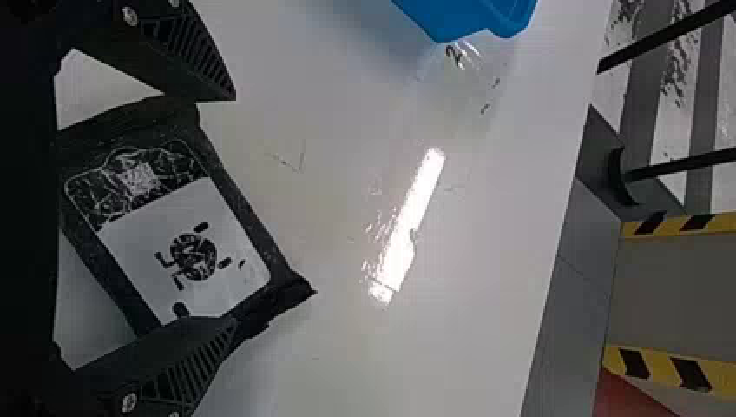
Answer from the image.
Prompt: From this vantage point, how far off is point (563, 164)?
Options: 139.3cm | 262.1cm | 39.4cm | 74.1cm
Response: 39.4cm

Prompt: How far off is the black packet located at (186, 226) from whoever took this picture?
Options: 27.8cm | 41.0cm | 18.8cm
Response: 18.8cm

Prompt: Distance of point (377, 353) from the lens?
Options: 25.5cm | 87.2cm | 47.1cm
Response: 25.5cm

